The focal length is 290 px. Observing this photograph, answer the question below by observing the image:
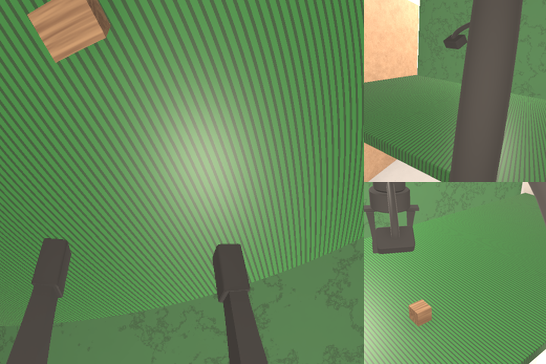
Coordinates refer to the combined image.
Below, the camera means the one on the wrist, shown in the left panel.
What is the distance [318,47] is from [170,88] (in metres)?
0.136

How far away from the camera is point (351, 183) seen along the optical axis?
34.3cm

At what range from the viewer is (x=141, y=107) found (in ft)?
0.776

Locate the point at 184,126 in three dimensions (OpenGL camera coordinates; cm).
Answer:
(0.2, 4.9, -25.5)

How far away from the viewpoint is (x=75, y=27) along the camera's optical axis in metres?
0.151

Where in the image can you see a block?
(70,22)

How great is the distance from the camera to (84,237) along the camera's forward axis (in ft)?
1.131

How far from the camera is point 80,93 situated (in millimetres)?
220

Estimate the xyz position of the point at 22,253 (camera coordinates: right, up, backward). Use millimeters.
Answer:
(-220, -105, -359)

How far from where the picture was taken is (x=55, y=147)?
0.251m

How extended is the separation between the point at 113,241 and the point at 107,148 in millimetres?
144

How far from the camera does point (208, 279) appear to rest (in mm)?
451

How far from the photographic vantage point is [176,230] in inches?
13.88
